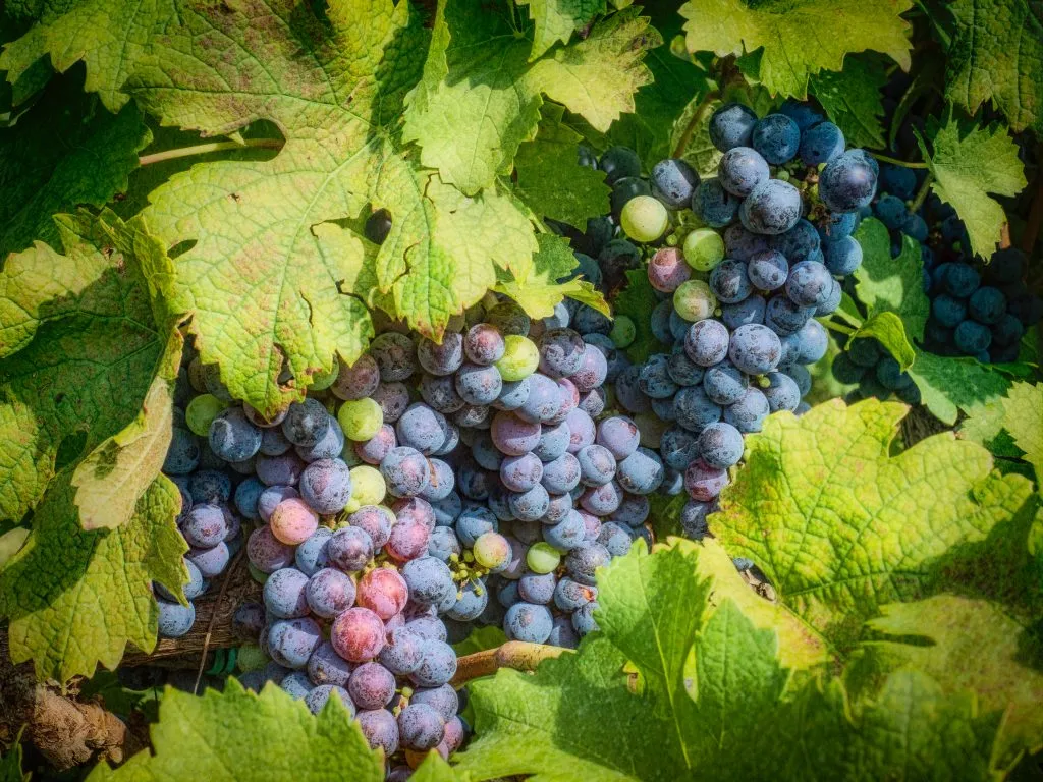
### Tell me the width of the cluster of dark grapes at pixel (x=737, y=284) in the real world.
~0.076 m.

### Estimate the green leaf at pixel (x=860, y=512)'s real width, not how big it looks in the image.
~0.082 m.

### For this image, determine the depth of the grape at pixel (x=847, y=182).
~0.327 m.

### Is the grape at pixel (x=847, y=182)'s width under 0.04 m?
Yes.

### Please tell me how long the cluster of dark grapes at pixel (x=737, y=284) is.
~0.128 m.

